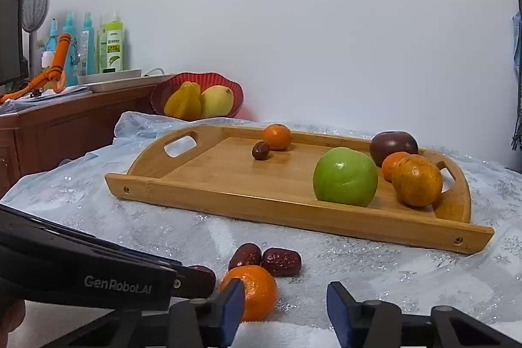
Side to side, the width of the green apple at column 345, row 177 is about 5.6cm.
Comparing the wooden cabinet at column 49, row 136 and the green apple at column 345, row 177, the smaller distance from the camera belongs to the green apple.
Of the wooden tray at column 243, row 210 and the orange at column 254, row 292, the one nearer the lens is the orange.
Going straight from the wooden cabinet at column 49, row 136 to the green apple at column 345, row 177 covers 51.2cm.
